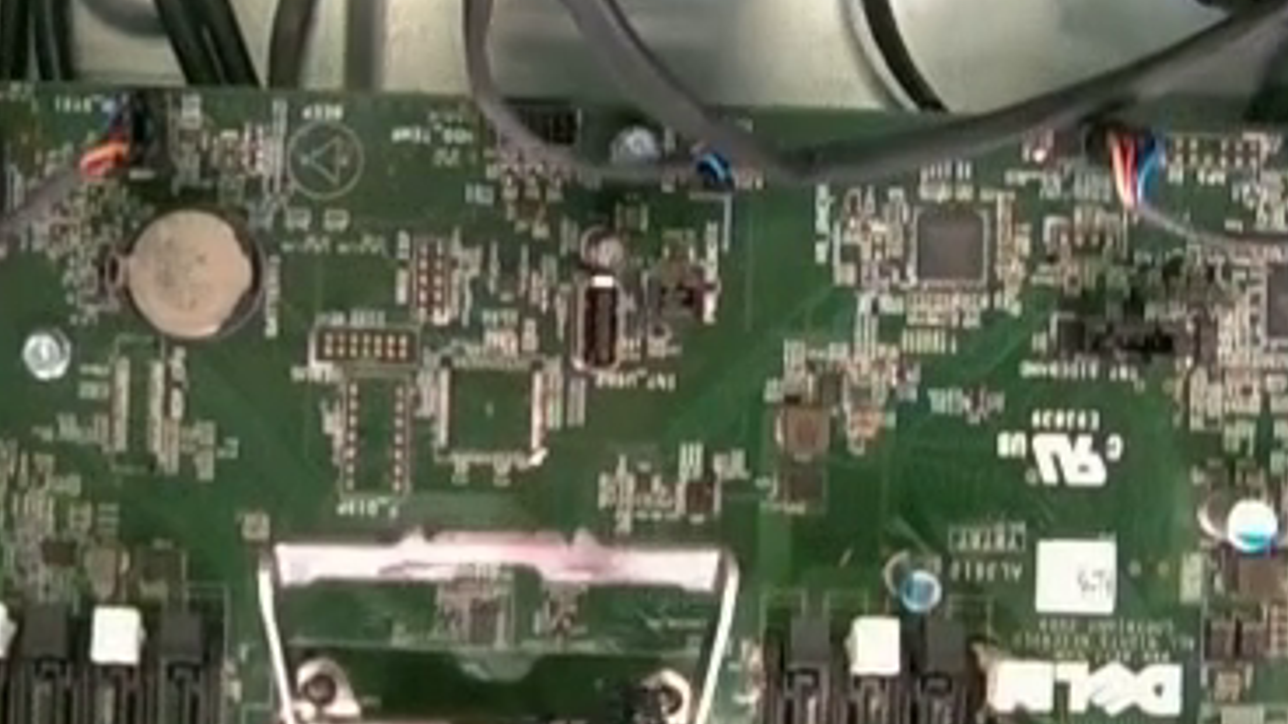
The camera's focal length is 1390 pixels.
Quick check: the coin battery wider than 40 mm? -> no
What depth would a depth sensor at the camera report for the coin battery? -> roughly 221 mm
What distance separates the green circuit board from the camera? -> roughly 227 mm
